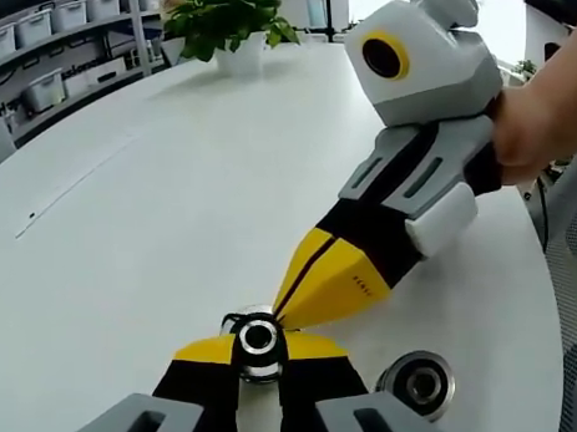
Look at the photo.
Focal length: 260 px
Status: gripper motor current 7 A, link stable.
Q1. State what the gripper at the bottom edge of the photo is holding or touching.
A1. It is holding a small round black and silver part with a hole in its centre between its yellow-tipped fingers.

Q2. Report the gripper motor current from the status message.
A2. 7 A

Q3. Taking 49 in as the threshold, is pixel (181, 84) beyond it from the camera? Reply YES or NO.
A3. NO

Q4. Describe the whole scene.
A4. A white table holds a few round metal parts, with a leafy green plant in a white pot towards the back. Two yellow, black and grey grippers meet at one of the parts, and a person's hand is at the right edge. Shelves with storage bins stand in the background on the left.

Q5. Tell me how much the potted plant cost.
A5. The photo can't show what the plant cost, so I can't tell.

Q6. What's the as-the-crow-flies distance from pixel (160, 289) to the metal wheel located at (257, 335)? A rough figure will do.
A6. 3 in

